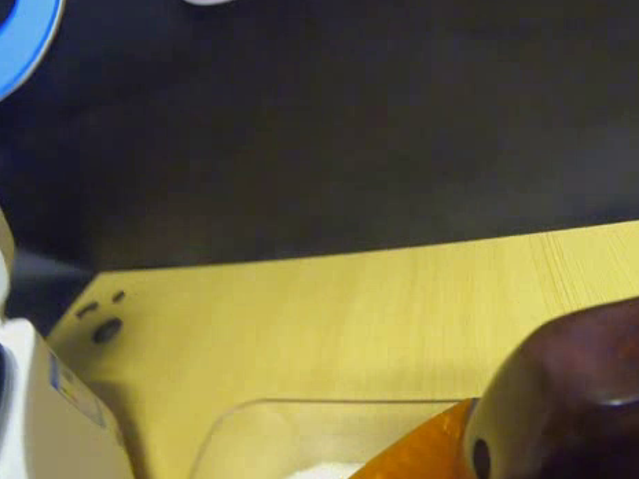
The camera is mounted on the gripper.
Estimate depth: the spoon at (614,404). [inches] It's 1.5 inches away.
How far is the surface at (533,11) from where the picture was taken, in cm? The camera is 26.2 centimetres from the surface at (533,11).
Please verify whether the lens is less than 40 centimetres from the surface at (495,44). yes
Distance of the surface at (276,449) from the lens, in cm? 24.7 centimetres.
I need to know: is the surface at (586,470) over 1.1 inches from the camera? yes
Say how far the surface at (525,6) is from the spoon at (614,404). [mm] The distance is about 331 millimetres.
